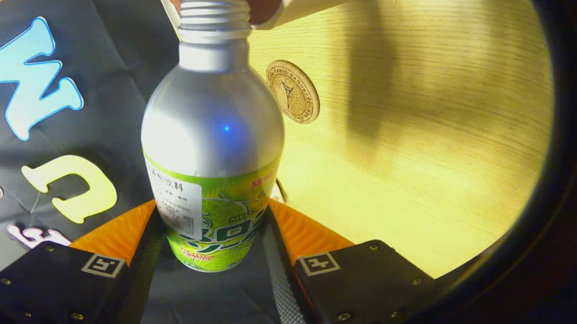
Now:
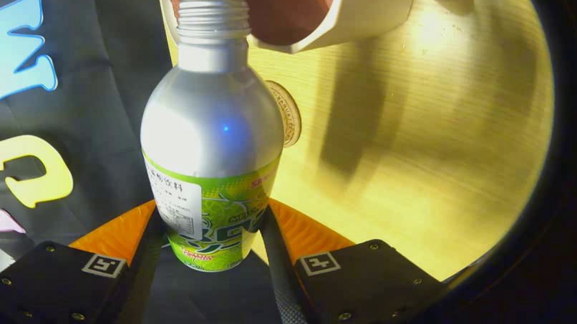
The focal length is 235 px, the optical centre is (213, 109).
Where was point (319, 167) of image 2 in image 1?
[346, 137]
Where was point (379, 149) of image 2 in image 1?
[399, 111]
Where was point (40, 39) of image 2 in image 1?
[57, 63]
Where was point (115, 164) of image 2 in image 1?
hidden
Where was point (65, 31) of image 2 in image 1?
[79, 51]
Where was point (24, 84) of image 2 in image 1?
[52, 108]
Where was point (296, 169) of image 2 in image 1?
[324, 143]
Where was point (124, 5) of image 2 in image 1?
[129, 16]
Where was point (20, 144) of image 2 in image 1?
[60, 165]
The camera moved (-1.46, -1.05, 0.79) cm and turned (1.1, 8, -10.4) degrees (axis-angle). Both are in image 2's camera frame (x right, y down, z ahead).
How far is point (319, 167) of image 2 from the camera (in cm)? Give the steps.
Match in image 1: (346, 137)
Lens distortion: too large to triangulate
Estimated depth ≈ 25.5 cm
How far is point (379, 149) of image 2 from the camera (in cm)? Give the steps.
Match in image 1: (399, 111)
Lens distortion: too large to triangulate
Estimated depth ≈ 17.6 cm
